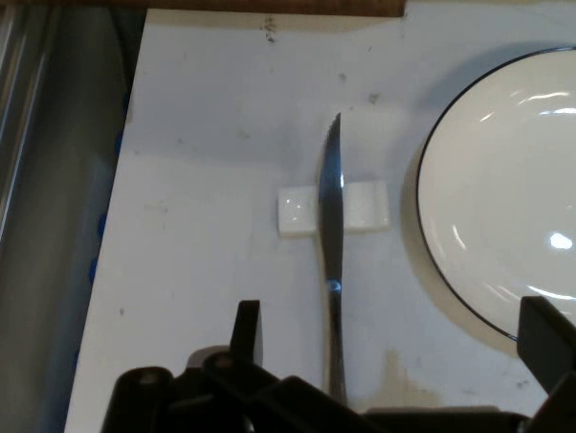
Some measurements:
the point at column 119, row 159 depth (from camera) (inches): 17.2
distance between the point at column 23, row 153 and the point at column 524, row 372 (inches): 16.8
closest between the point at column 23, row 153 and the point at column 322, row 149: point at column 322, row 149
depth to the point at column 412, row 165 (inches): 15.5
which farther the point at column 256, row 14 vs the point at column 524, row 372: point at column 256, row 14
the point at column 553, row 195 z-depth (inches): 14.5
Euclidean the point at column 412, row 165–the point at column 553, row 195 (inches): 3.5
